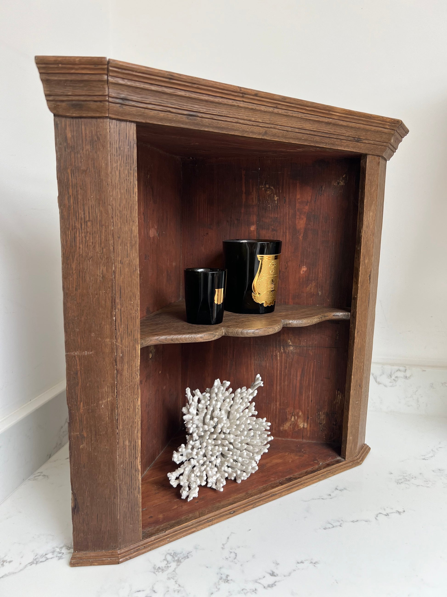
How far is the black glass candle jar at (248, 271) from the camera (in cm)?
83.5
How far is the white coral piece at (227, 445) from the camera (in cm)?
82.7
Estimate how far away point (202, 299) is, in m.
0.744
